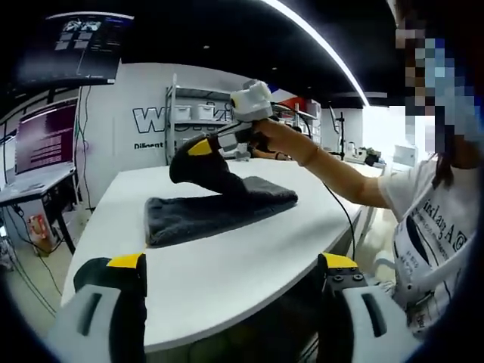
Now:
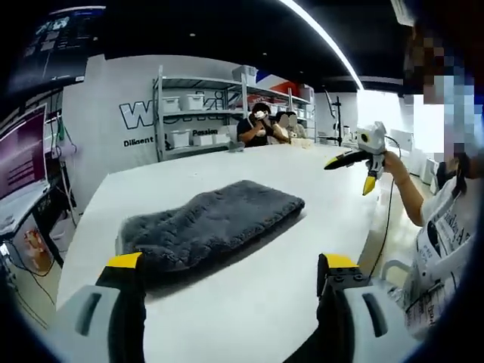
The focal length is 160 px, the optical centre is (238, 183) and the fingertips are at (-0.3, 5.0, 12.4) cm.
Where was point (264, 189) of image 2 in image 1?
[266, 183]
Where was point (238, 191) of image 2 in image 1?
[245, 183]
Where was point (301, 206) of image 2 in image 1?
[295, 198]
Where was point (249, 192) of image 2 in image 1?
[254, 184]
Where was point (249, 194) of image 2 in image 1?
[253, 186]
